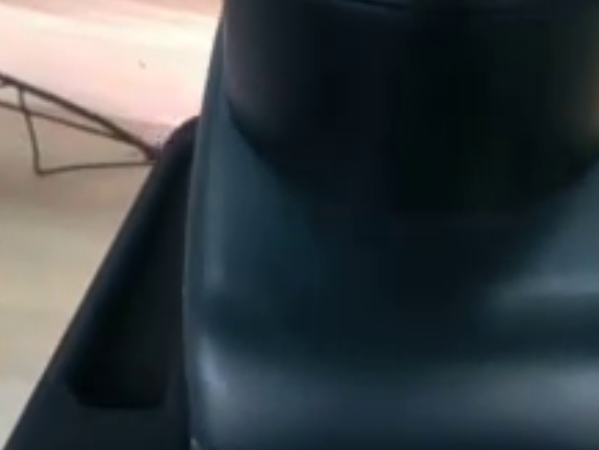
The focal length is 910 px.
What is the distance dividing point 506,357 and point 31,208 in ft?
1.689

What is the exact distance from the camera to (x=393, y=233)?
0.072 metres

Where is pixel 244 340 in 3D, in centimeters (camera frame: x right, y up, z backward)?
(-0.4, -0.8, -6.7)

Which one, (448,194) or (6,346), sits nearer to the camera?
(448,194)

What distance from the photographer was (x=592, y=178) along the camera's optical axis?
0.075 m

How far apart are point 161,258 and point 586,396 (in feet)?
0.159

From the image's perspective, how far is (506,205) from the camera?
0.071m

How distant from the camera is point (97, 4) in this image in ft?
2.059

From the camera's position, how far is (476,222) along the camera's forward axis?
7.2 centimetres

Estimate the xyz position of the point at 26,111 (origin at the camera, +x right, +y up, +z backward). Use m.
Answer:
(-0.195, 0.082, -0.657)

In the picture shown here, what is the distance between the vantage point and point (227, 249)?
0.072 metres

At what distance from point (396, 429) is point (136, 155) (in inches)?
22.22

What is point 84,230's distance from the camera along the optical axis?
20.67 inches

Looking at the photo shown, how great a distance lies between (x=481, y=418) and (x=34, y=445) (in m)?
0.038

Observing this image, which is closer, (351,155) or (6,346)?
(351,155)

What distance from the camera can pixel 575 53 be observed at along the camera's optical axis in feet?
0.216

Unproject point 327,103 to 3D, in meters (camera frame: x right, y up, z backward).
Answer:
(0.002, 0.009, -0.069)

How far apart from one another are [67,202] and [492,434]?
0.512 meters

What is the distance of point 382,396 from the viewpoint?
0.213ft
